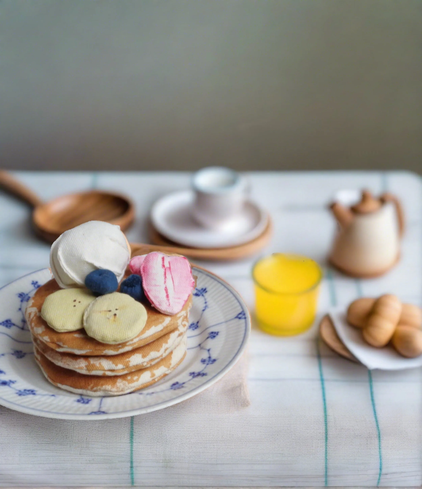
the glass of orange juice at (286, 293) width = 6.9 cm.
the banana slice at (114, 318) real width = 4.5 cm.
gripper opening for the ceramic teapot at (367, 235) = 8.3 cm.
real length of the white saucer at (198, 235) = 11.8 cm.
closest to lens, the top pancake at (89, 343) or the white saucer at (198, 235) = The top pancake.
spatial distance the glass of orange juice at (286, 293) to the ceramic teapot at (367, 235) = 12.4 cm.
